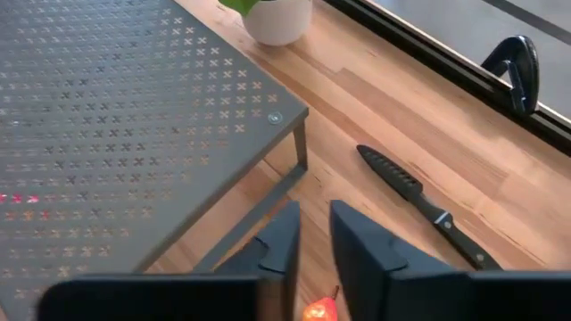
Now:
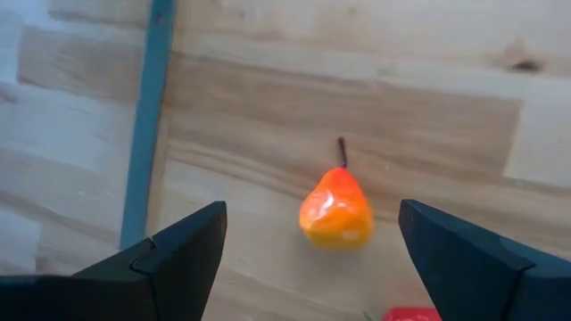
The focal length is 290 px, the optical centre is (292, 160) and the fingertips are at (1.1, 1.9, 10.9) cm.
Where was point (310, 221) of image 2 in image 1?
[312, 316]
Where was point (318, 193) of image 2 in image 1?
[319, 305]
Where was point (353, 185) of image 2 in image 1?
[335, 309]
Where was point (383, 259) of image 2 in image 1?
out of view
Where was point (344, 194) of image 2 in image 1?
[329, 312]
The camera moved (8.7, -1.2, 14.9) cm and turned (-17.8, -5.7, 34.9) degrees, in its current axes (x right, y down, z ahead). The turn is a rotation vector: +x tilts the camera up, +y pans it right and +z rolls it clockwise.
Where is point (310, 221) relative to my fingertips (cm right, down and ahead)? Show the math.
Same point in image 1: (312, 316)
Lens distortion: small
Without the rotation = (312, 316) rotated by (17.8, 5.7, -34.9) degrees = (391, 177)
Disparity in x = 391 - 310 = 81 px
Pixels from centre = 391 - 292 = 99 px
Depth = (focal length * move right - pixels from centre * move ahead) / disparity = (290 * 8.7 - 99 * 14.9) / 81 = (2523 - 1475.1) / 81 = 1047.9 / 81 = 12.9 cm
Right of the camera = (x - centre x) * depth / focal length = (310 - 292) * 12.9 / 290 = 0.8 cm
Down from the camera = (y - centre y) * depth / focal length = (221 - 160) * 12.9 / 290 = 2.7 cm
From the fingertips = (right, down, depth) - fingertips = (0.8, 2.7, 12.9) - (1.1, 1.9, 10.9) = (-0.3, 0.8, 2.0) cm
Would closing now pinch that exact spot? maybe
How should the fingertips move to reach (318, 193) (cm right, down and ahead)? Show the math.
Same point in image 1: (319, 305)
Lens distortion: small
Without the rotation = (319, 305) rotated by (17.8, 5.7, -34.9) degrees = (392, 166)
Disparity in x = 392 - 318 = 74 px
Pixels from centre = 392 - 292 = 100 px
Depth = (focal length * move right - pixels from centre * move ahead) / disparity = (290 * 8.7 - 100 * 14.9) / 74 = (2523 - 1490) / 74 = 1033 / 74 = 14.0 cm
Right of the camera = (x - centre x) * depth / focal length = (318 - 292) * 14.0 / 290 = 1.3 cm
Down from the camera = (y - centre y) * depth / focal length = (193 - 160) * 14.0 / 290 = 1.6 cm
From the fingertips = (right, down, depth) - fingertips = (1.3, 1.6, 14.0) - (1.1, 1.9, 10.9) = (0.2, -0.3, 3.1) cm
Would closing now pinch that exact spot? no
